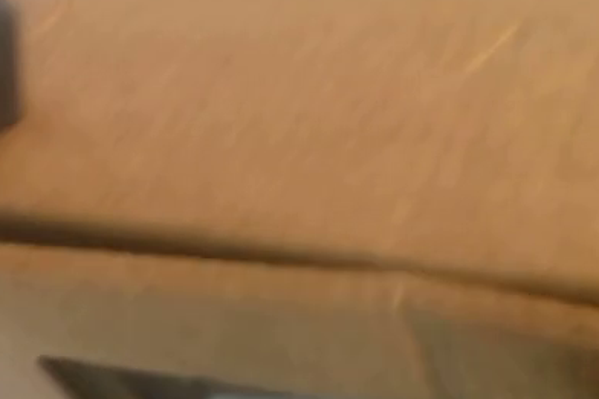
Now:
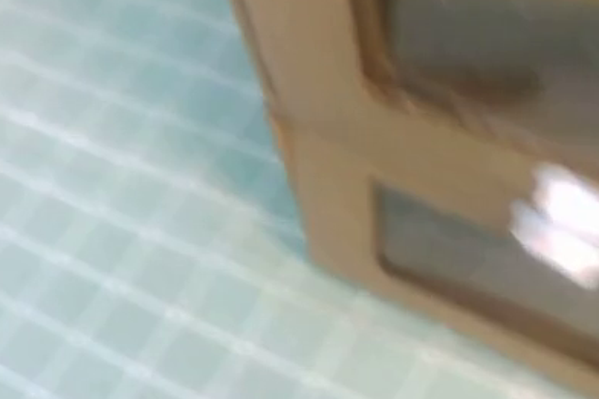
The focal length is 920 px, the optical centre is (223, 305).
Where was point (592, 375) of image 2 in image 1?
out of view
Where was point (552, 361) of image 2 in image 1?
out of view
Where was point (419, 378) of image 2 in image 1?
out of view
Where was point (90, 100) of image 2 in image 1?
out of view
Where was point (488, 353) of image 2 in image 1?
out of view
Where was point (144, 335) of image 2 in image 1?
out of view
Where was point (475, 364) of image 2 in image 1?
out of view
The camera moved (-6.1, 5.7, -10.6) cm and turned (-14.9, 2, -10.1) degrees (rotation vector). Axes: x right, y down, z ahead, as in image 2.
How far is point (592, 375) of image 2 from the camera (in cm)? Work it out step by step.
Same point in image 1: out of view, so can't triangulate
Estimated depth ≈ 43.7 cm
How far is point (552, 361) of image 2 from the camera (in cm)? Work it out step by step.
Same point in image 1: out of view, so can't triangulate
Estimated depth ≈ 45.1 cm
